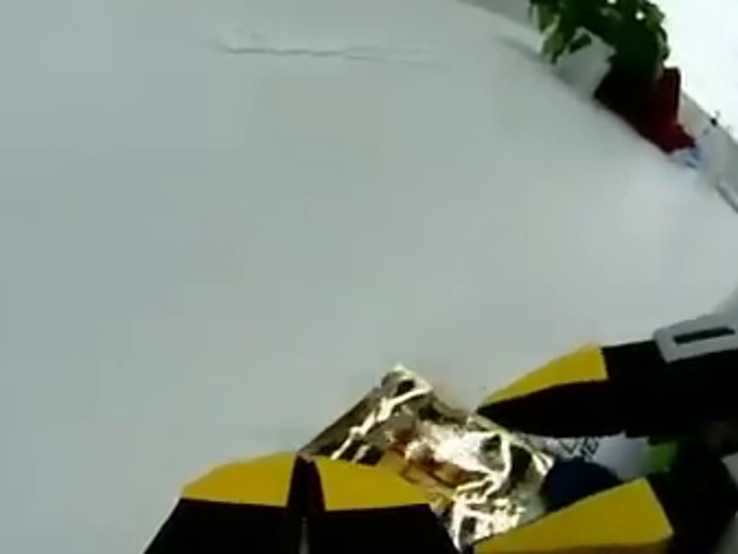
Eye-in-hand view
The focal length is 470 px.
(1) In this image, is point (x=209, y=235) over 3.4 inches away from the camera? Yes or no?
Solution: yes
(2) Determine whether point (x=349, y=174) or point (x=244, y=68) is closer to the camera.
Solution: point (x=349, y=174)
(3) please estimate depth for point (x=307, y=423)
[inches] No need to be exact.
Solution: 5 inches
(4) what depth is point (x=476, y=209) at
[inches] No need to be exact.
Solution: 11 inches
(5) Could you tell me how far apart point (x=349, y=174) and point (x=307, y=423) really are, in inches? No need to be exact.
Solution: 6 inches
(6) distance from camera to point (x=191, y=255), in inches? No need to be exact.
Solution: 6 inches
(7) is point (x=139, y=364) closer than 10 inches to the camera
Yes or no?
Solution: yes
(8) Please compute the straight-line distance between point (x=476, y=209) and point (x=139, y=364). [inches] No need to be exact.
Solution: 8 inches
